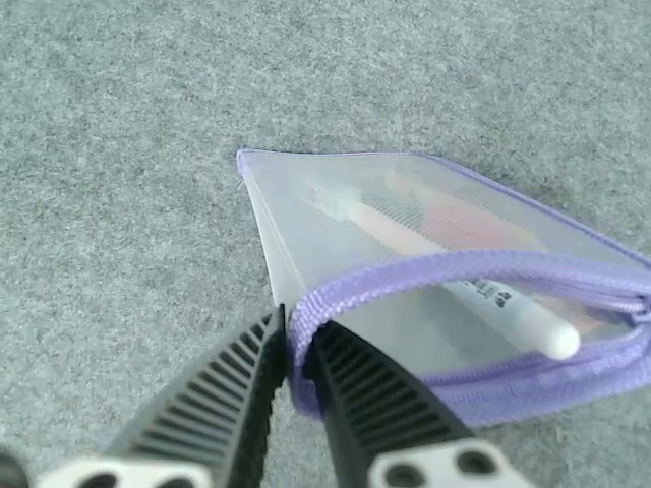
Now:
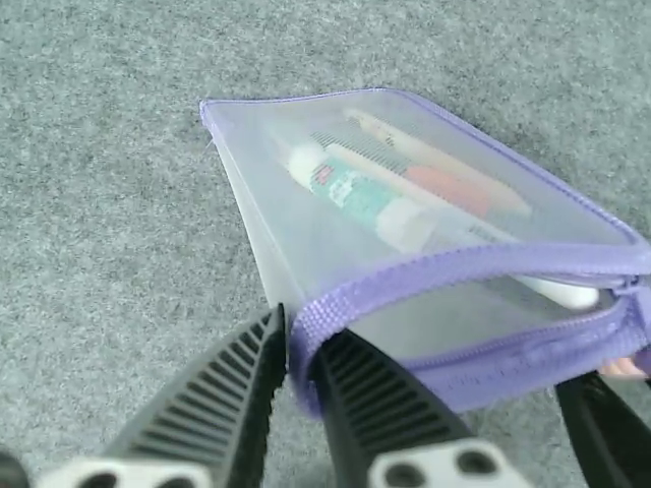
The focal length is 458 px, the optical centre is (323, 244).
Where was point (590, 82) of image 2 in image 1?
[614, 145]
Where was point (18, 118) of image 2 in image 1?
[80, 127]
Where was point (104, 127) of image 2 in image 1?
[158, 143]
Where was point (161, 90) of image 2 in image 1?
[214, 115]
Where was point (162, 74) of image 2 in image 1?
[217, 100]
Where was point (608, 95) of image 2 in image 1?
[630, 158]
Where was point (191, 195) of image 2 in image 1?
[232, 214]
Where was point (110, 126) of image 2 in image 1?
[164, 143]
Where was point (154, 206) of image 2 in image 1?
[196, 221]
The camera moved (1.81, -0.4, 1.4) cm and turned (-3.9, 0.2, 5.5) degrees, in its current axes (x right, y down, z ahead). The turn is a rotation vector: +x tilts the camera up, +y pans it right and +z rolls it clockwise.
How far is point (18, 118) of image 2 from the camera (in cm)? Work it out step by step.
Same point in image 1: (80, 127)
Lens distortion: small
Corrected for the turn = (80, 127) rotated by (3.9, -0.2, -5.5) degrees = (62, 118)
Shift in x = 62 − 18 = 44 px
Pixels from centre = 62 − 323 = -261 px
Depth = (focal length × move right − pixels from centre × move ahead) ÷ shift = (458 × 1.81 − (-261) × 1.4) ÷ 44 = (828.98 − (-365.4)) ÷ 44 = 1194.38 ÷ 44 = 27.1 cm
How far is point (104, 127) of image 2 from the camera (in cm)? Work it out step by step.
Same point in image 1: (158, 143)
Lens distortion: small
Corrected for the turn = (158, 143) rotated by (3.9, -0.2, -5.5) degrees = (143, 126)
Shift in x = 143 − 104 = 39 px
Pixels from centre = 143 − 323 = -180 px
Depth = (focal length × move right − pixels from centre × move ahead) ÷ shift = (458 × 1.81 − (-180) × 1.4) ÷ 39 = (828.98 − (-252)) ÷ 39 = 1080.98 ÷ 39 = 27.7 cm
